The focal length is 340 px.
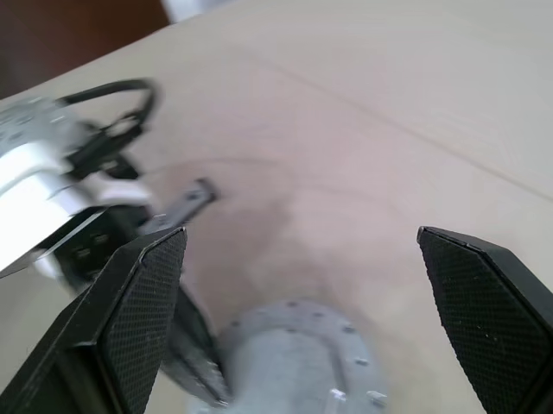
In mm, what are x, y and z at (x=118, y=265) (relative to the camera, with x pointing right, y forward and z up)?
(-32, 71, -12)

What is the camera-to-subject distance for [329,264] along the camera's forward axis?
228mm

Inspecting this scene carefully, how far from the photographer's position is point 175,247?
3.68 inches

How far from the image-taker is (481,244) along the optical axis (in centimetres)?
7.7

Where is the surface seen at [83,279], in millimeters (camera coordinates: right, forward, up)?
(-82, 147, -32)

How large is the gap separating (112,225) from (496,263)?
13.7 cm

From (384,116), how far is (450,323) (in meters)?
0.26

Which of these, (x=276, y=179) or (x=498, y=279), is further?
(x=276, y=179)

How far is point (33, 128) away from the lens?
0.469ft

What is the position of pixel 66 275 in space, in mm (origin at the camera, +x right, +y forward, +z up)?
(-87, 143, -29)

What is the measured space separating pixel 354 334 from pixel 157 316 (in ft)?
0.43

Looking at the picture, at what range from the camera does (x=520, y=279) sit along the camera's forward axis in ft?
0.21

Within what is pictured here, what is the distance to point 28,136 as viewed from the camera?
0.14 m

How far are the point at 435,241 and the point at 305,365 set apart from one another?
0.11 meters

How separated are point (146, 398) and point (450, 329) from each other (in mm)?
72

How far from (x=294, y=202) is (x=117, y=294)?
215 millimetres

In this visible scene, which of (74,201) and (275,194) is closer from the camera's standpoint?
(74,201)

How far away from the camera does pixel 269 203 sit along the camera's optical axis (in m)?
0.28

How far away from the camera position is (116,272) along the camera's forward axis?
6.9 centimetres

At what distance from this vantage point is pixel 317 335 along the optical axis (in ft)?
0.58

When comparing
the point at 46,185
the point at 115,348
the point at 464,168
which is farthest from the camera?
the point at 464,168

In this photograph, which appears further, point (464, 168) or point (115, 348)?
point (464, 168)

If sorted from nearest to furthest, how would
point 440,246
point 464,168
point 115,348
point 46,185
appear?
point 115,348 < point 440,246 < point 46,185 < point 464,168
